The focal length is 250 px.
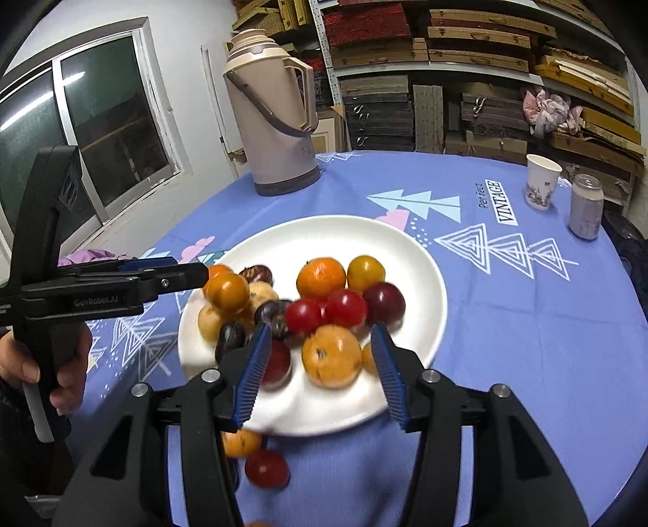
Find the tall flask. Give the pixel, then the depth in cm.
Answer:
[271, 122], 40.2 cm

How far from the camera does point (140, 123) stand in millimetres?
978

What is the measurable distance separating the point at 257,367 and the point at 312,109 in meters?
0.497

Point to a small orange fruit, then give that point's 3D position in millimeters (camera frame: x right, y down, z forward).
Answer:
[241,442], at (-52, 117, 130)

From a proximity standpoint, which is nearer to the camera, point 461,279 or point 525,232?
point 461,279

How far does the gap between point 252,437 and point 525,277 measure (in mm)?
309

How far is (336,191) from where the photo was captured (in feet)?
1.513

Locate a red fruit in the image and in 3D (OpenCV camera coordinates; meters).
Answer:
[267, 468], at (-0.033, 0.129, 0.118)

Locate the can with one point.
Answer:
(586, 207)

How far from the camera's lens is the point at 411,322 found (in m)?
0.200

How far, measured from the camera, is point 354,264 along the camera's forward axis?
227 millimetres

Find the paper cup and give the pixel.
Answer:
(541,183)

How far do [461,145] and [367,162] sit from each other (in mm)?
895

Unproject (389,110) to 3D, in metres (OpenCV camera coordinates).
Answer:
(0.378, -0.851, 1.129)

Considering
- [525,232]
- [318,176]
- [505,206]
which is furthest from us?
[318,176]

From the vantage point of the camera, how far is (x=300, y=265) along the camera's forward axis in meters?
0.300

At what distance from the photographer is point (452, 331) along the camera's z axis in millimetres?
196

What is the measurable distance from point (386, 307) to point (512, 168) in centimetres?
54.5

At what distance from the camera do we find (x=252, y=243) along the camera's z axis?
313 mm

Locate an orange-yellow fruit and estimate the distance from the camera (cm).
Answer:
[332, 355], 16.1 cm

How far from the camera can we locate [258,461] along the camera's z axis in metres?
0.122

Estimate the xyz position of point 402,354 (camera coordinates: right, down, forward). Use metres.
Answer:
(0.032, 0.034, 0.088)

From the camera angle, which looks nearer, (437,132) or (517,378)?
(517,378)
